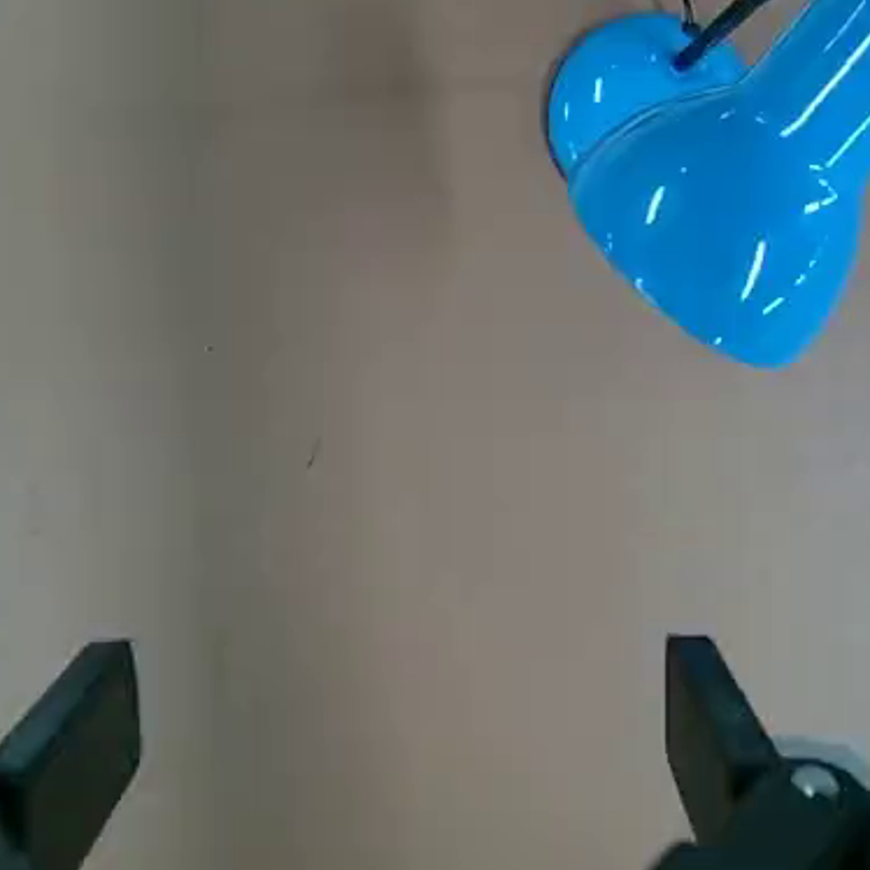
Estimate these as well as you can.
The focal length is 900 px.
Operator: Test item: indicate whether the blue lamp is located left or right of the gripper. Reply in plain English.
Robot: In the photo, the blue lamp is found to the right of the gripper.
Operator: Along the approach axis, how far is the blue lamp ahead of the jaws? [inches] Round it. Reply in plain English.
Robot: Ignoring sideways offset, the blue lamp is ahead of the fingertips along the approach axis by 5 inches.
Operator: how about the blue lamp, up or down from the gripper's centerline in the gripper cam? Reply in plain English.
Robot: Per the wrist feed, pointing the jaws at the blue lamp needs a move up.
